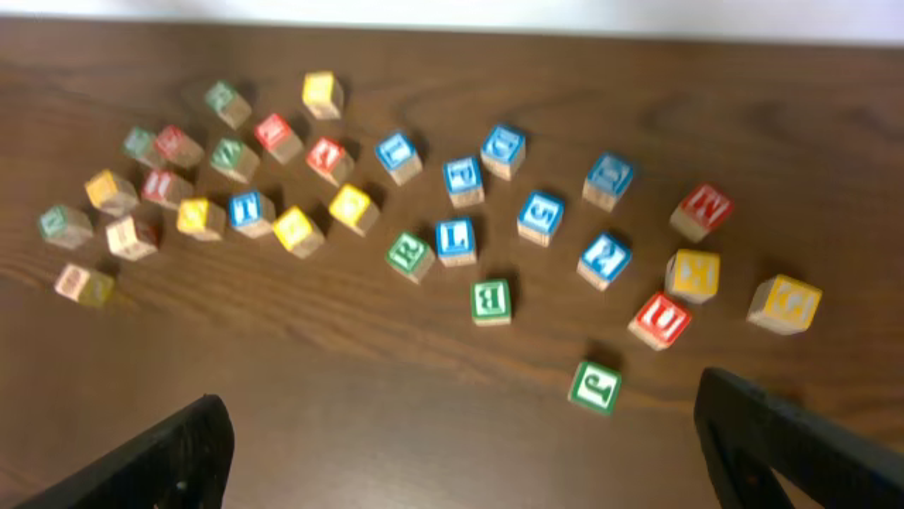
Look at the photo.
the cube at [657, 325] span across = 3.1 cm
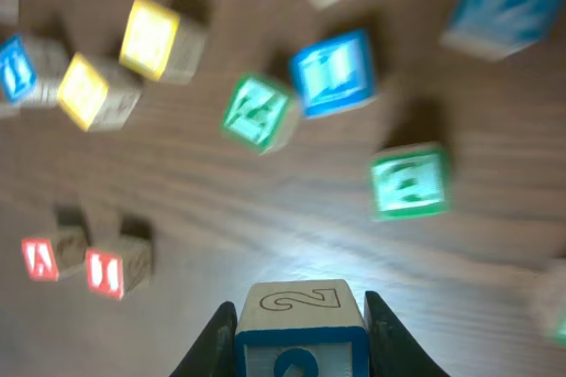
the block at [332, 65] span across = 3.6 cm
